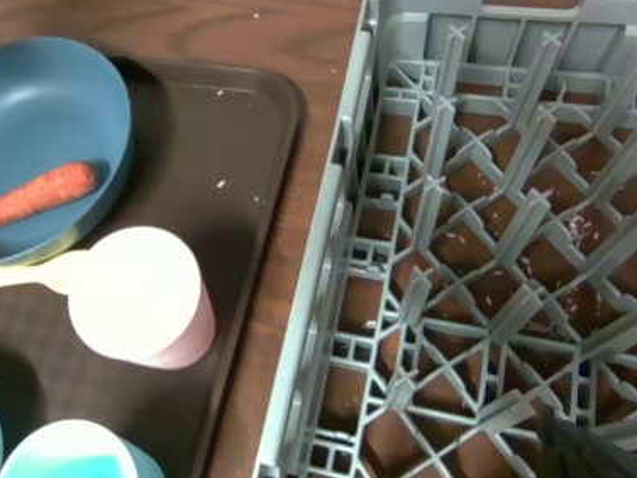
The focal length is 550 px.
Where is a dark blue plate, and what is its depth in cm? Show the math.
Location: (21, 112)
Edges: (6, 44), (6, 263)
Size in the image = 263 - 44 = 219 px
True size ≈ 18.0 cm
Depth = focal length * true size / size in the image = 550 * 18.0 / 219 = 45.2 cm
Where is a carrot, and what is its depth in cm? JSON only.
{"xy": [66, 182], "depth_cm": 40.4}
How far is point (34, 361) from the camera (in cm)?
38.9
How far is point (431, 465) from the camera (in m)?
0.319
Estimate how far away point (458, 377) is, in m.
0.323
